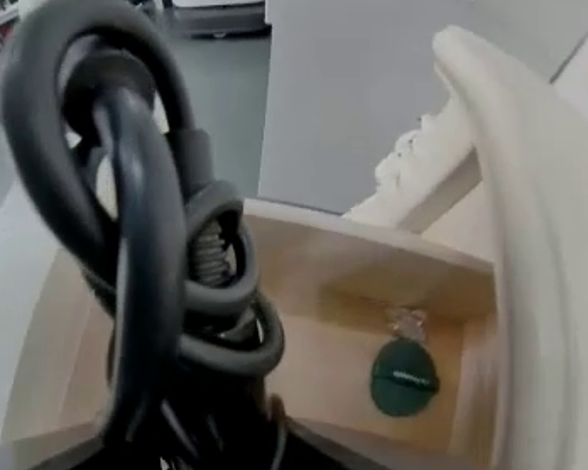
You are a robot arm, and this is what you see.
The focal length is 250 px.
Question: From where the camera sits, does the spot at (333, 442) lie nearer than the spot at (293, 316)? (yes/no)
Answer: yes

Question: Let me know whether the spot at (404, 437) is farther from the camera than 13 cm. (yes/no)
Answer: yes

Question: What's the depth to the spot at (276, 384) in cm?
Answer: 17.0

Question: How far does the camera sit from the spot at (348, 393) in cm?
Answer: 17.7

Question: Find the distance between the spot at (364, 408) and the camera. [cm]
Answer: 17.4

